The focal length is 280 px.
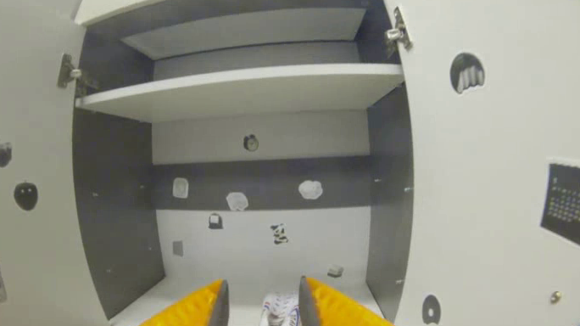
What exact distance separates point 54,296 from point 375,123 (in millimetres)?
658

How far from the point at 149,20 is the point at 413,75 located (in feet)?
1.457

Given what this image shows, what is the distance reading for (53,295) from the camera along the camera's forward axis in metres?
0.232

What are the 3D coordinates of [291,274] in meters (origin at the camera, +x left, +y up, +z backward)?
(-0.008, -0.297, -0.596)

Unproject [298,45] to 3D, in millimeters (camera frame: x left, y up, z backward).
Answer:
(-27, 321, -605)

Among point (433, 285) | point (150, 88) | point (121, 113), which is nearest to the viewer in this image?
point (433, 285)

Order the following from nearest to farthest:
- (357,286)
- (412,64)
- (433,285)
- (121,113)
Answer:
1. (433,285)
2. (412,64)
3. (121,113)
4. (357,286)

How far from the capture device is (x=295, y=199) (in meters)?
0.604

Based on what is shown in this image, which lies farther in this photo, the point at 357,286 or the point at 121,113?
the point at 357,286

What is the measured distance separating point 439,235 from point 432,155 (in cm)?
9.3

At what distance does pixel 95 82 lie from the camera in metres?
0.383

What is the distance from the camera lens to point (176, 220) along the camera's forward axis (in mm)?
614

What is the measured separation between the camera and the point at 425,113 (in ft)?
0.889

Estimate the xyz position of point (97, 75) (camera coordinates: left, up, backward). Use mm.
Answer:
(350, 188, -389)

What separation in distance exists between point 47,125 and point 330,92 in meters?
0.444

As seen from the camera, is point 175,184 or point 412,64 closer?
point 412,64

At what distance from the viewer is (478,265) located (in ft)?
0.537

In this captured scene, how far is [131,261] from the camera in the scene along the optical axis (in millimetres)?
475

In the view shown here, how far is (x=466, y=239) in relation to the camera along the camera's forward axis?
0.617 ft

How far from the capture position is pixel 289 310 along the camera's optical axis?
1.497 ft

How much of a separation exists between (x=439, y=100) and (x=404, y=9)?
147mm

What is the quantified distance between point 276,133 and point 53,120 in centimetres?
45.4
